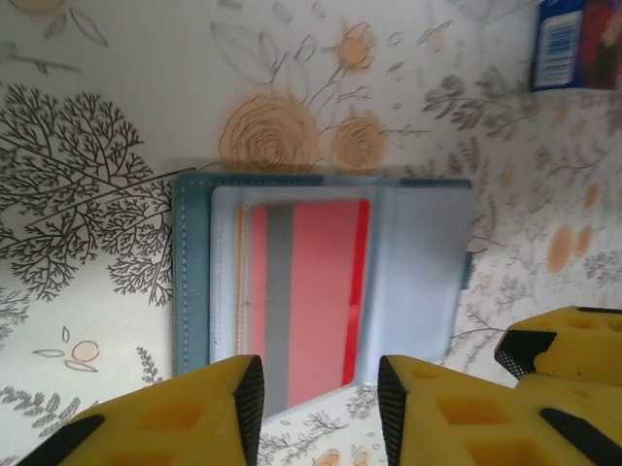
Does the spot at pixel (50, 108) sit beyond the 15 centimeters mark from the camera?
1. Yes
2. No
2
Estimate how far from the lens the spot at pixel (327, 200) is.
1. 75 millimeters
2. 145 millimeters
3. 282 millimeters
2
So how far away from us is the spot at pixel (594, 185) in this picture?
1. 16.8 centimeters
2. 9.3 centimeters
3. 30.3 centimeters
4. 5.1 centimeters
3
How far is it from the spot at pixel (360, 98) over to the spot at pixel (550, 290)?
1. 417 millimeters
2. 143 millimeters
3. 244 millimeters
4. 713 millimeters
3
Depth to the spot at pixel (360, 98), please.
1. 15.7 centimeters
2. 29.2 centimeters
1
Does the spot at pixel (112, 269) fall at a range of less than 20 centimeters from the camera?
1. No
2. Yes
2
